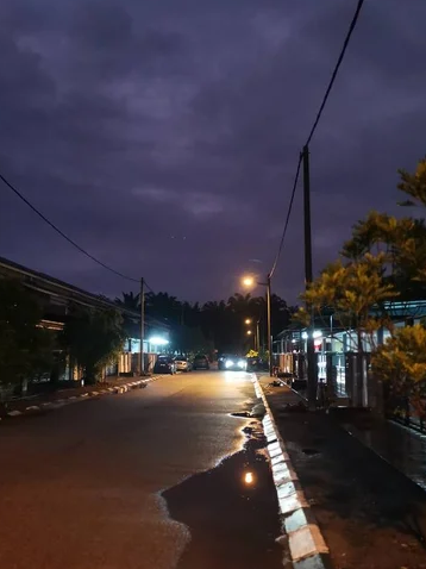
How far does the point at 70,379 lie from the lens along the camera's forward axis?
117 ft

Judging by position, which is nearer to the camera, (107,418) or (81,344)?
(107,418)

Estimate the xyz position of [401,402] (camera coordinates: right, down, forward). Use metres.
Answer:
(4.43, 2.79, 15.14)

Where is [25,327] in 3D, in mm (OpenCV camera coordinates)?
(-5900, 1372, 20251)

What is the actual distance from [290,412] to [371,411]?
10.3 feet

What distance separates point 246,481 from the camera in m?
9.92

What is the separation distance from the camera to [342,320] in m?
6.89

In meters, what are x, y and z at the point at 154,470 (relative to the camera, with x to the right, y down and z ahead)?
(-0.95, 3.01, 10.32)

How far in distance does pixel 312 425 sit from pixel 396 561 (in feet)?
36.8

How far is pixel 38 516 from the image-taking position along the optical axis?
7324 mm

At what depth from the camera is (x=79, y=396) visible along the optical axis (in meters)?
27.8

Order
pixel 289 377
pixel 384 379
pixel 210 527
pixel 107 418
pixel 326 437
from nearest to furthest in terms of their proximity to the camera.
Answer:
1. pixel 384 379
2. pixel 210 527
3. pixel 326 437
4. pixel 107 418
5. pixel 289 377

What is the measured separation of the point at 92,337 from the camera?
110 feet

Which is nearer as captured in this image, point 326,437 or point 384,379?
point 384,379

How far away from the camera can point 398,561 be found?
569 centimetres

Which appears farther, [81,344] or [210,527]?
[81,344]

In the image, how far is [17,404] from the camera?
23.8m

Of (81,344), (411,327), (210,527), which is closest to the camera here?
(411,327)

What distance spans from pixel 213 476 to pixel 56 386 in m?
23.2

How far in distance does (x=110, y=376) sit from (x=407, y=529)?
41.9m

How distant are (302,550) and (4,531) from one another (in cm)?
311

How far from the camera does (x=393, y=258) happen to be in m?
5.62

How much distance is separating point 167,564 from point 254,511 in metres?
2.48
